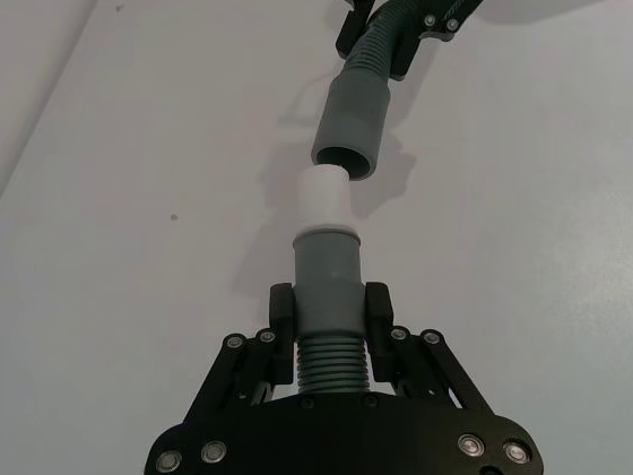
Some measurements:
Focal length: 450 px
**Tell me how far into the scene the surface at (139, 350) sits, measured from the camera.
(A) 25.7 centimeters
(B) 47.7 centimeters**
(A)

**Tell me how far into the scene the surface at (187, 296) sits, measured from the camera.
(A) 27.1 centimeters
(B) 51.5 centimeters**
(A)

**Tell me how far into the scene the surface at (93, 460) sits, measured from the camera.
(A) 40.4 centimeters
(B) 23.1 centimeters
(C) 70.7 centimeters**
(B)

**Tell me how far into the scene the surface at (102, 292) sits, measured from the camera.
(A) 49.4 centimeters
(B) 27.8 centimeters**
(B)

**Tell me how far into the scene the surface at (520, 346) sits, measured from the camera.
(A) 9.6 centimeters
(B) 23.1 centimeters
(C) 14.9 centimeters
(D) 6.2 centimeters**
(B)

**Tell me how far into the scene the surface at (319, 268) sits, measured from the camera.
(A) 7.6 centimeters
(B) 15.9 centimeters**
(B)

